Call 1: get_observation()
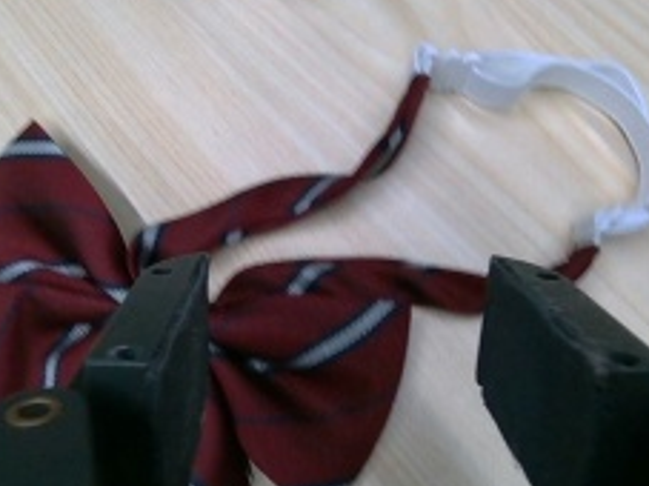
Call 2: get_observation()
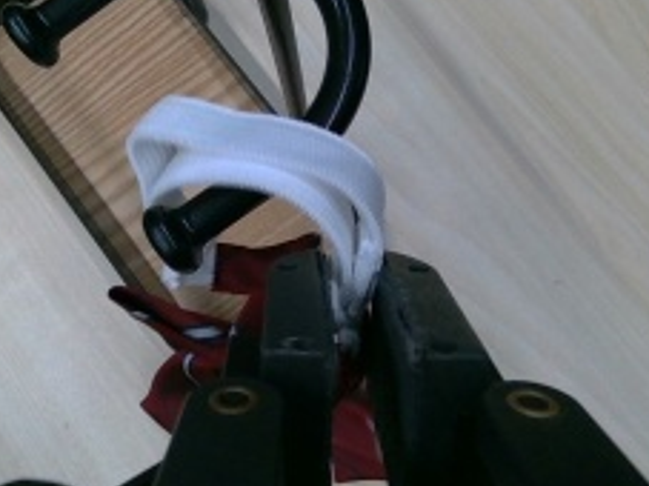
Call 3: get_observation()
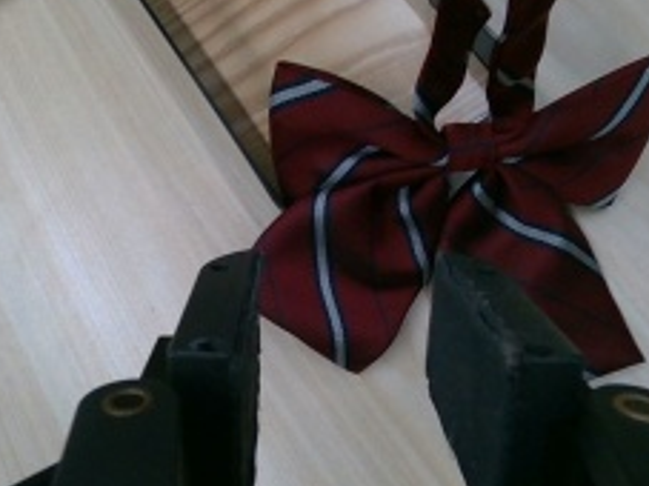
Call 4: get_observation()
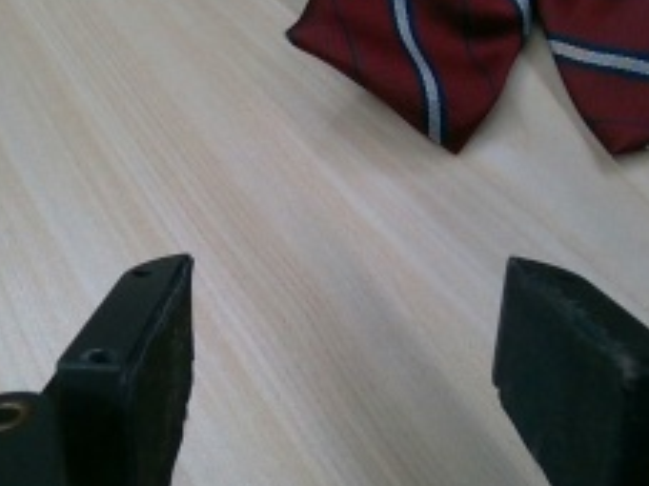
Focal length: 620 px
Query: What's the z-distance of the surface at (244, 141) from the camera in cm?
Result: Roughly 20.0 centimeters.
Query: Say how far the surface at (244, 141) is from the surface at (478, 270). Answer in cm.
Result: Roughly 8.4 centimeters.
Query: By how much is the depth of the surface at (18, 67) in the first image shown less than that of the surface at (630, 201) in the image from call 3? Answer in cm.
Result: 5.4 centimeters.
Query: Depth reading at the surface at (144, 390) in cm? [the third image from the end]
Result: Roughly 28.6 centimeters.
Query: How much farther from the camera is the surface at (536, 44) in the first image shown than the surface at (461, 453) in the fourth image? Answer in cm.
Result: 4.8 centimeters.
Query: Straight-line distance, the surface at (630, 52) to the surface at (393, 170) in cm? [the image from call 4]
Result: Roughly 7.4 centimeters.
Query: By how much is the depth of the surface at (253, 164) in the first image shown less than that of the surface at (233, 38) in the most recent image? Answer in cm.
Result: 3.4 centimeters.
